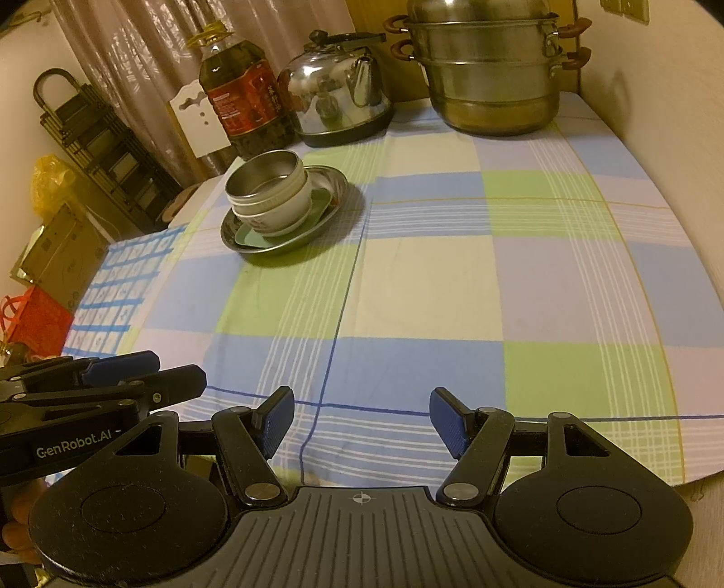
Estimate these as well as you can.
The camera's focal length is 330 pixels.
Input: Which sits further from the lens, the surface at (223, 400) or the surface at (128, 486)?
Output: The surface at (223, 400).
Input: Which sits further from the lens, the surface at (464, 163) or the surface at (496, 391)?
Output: The surface at (464, 163).
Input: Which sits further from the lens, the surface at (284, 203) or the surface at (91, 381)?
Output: The surface at (284, 203).
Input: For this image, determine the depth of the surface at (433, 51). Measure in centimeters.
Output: 43.0 centimeters.
